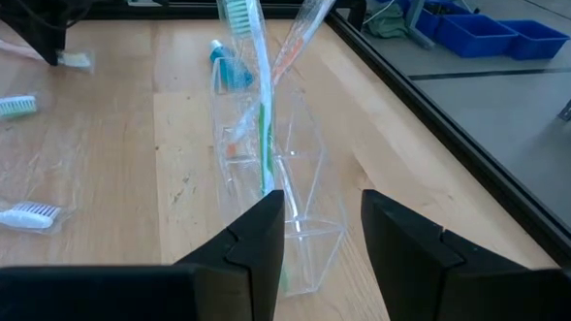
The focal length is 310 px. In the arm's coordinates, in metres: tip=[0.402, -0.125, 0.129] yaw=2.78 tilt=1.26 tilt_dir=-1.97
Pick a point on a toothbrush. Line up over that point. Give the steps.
Toothbrush: at (31, 214)
Spot straight below the gripper: below the picture
Error right in the picture ~ -0.178 m
Error up in the picture ~ 0.064 m
Picture right, in the arm's axes = (cos(yaw), sin(yaw)) = (cos(2.78), sin(2.78)) = (-0.935, 0.354)
Picture up, in the arm's axes = (-sin(yaw), cos(yaw)) = (-0.354, -0.935)
Move = error right * picture right + error up * picture up = -0.178 * (-0.935, 0.354) + 0.064 * (-0.354, -0.935) = (0.144, -0.123) m
Target = tip + move = (0.402, -0.125) + (0.144, -0.123) = (0.546, -0.248) m
Distance to move = sqrt(0.144**2 + (-0.123)**2) = 0.189 m
Already lined up (within 0.02 m)? 0.189 >= 0.02, so no
